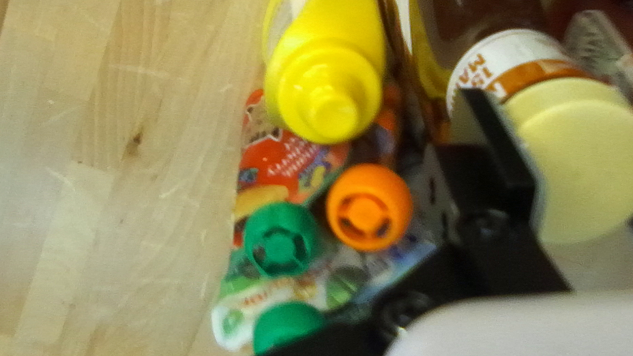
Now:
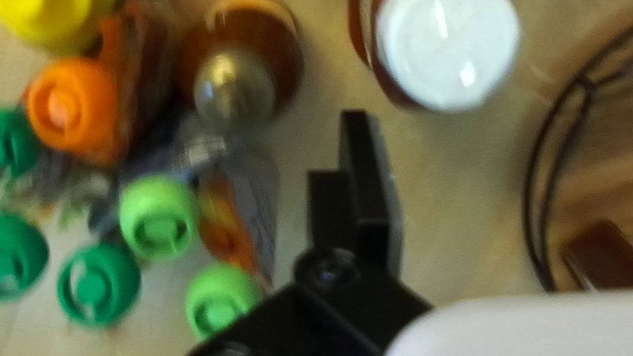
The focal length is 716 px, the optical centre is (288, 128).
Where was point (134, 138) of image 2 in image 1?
hidden
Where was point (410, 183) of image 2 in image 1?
hidden
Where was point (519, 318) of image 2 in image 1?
on the gripper
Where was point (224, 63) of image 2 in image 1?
hidden
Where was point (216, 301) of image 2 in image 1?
out of view
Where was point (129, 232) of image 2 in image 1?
hidden
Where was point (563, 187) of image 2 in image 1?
out of view
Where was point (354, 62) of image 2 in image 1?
hidden
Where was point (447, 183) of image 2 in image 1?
hidden
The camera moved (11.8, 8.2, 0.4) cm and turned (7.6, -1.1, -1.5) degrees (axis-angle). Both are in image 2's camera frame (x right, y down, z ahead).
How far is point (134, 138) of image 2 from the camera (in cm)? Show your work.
In image 1: hidden, so can't triangulate
Estimated depth ≈ 33.6 cm
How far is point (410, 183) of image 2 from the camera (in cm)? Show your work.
In image 1: hidden, so can't triangulate
Estimated depth ≈ 44.2 cm
